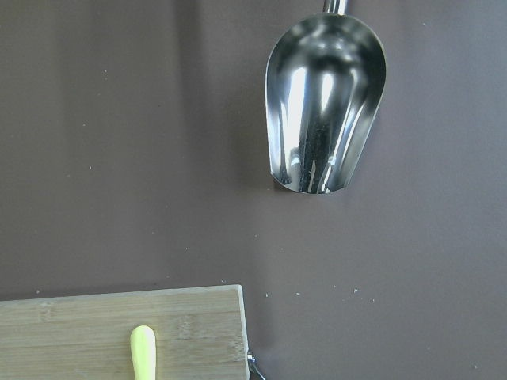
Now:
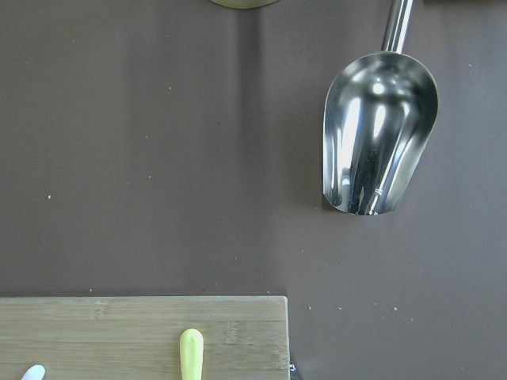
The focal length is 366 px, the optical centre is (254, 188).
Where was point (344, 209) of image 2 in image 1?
[296, 189]
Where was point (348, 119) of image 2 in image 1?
[293, 90]
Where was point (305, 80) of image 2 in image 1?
[249, 52]
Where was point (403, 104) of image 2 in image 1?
[351, 70]
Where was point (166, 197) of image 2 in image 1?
[110, 188]
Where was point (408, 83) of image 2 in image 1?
[355, 47]
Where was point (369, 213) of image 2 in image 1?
[321, 191]
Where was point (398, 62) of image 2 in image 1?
[342, 25]
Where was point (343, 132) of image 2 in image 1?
[288, 105]
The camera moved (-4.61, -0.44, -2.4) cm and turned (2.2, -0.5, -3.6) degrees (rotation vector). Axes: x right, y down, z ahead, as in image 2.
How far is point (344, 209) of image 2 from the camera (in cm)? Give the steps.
Match in image 1: (296, 189)
Lens distortion: small
With the camera's turn undone = (296, 189) rotated by (-2.2, 0.5, 3.6) degrees = (299, 206)
Parallax in x = 299 - 344 = -45 px
Pixels from centre = 299 - 254 = 45 px
Depth = (focal length * move right - pixels from centre * move ahead) / parallax = (366 * (-4.61) - 45 * (-2.4)) / (-45) = (-1687.26 - (-108)) / (-45) = -1579.26 / (-45) = 35.1 cm
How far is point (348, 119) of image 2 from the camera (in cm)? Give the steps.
Match in image 1: (293, 90)
Lens distortion: small
With the camera's turn undone = (293, 90) rotated by (-2.2, 0.5, 3.6) degrees = (301, 108)
Parallax in x = 301 - 348 = -47 px
Pixels from centre = 301 - 254 = 47 px
Depth = (focal length * move right - pixels from centre * move ahead) / parallax = (366 * (-4.61) - 47 * (-2.4)) / (-47) = (-1687.26 - (-112.8)) / (-47) = -1574.46 / (-47) = 33.5 cm
